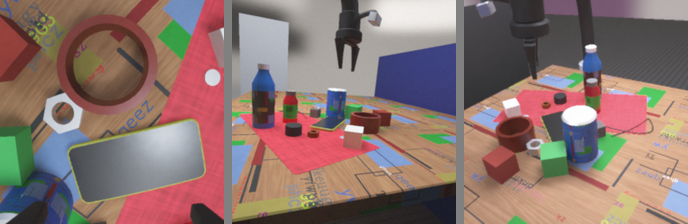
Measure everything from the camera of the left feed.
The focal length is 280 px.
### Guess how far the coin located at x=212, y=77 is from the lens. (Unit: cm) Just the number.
29.5

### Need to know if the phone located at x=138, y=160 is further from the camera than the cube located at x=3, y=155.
yes

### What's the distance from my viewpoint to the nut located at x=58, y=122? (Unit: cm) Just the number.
29.3

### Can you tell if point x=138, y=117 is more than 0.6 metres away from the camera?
no

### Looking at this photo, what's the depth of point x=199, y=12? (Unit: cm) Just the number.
28.7

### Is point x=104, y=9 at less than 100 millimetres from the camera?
no

